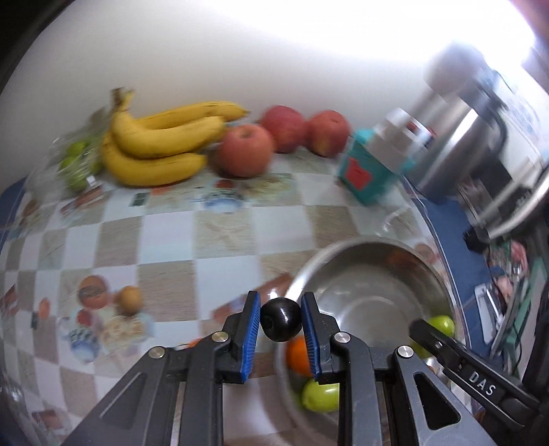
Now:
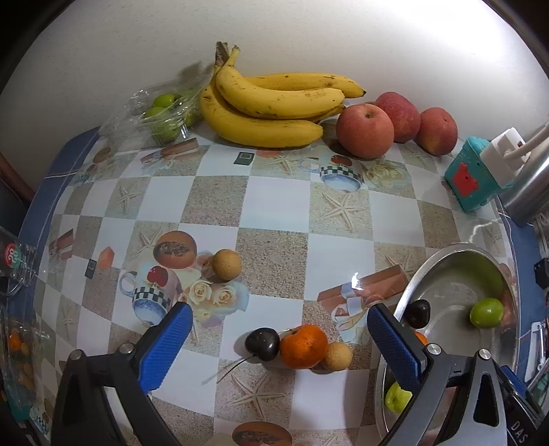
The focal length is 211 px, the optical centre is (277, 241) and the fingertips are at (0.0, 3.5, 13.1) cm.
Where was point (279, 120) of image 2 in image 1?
[166, 157]
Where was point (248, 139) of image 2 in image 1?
[142, 180]
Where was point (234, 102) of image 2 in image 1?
[127, 147]
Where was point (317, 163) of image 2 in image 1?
[201, 192]
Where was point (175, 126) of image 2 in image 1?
[83, 176]
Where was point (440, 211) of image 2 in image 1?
[333, 211]
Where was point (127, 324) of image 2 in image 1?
[71, 365]
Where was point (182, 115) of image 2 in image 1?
[88, 165]
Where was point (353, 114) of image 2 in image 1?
[230, 137]
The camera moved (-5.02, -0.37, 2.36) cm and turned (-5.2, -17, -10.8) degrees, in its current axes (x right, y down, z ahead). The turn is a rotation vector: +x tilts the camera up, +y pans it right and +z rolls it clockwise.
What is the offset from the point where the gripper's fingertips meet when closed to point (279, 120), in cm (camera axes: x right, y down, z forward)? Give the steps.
In image 1: (166, 157)
Lens distortion: too large to triangulate
Depth ≈ 22.0 cm
Right of the camera ≈ 0.2 cm
Down from the camera ≈ -14.3 cm
Offset = (right, down, depth) − fingertips = (0.2, -14.3, 22.0) − (0.0, 3.5, 13.1) = (0.2, -17.8, 8.9) cm
Between the fingers? no
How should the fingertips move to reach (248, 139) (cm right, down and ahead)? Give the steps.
In image 1: (142, 180)
Lens distortion: too large to triangulate
Depth ≈ 23.0 cm
Right of the camera ≈ -3.5 cm
Down from the camera ≈ -12.2 cm
Offset = (right, down, depth) − fingertips = (-3.5, -12.2, 23.0) − (0.0, 3.5, 13.1) = (-3.5, -15.7, 9.9) cm
Between the fingers? no
